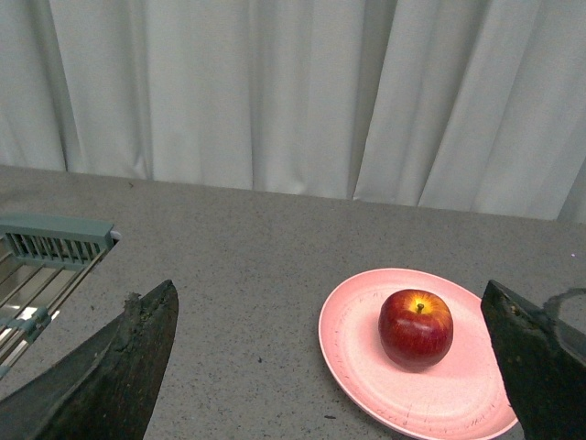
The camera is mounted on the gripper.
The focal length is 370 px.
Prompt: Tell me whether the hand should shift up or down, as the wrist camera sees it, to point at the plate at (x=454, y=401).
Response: Down.

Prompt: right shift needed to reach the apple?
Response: Yes.

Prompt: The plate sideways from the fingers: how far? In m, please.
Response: Right: 0.158 metres.

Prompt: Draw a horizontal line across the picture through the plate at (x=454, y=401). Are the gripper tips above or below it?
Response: Above.

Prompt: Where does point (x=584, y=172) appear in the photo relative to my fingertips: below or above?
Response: Above.

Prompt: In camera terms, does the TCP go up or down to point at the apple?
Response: Down.

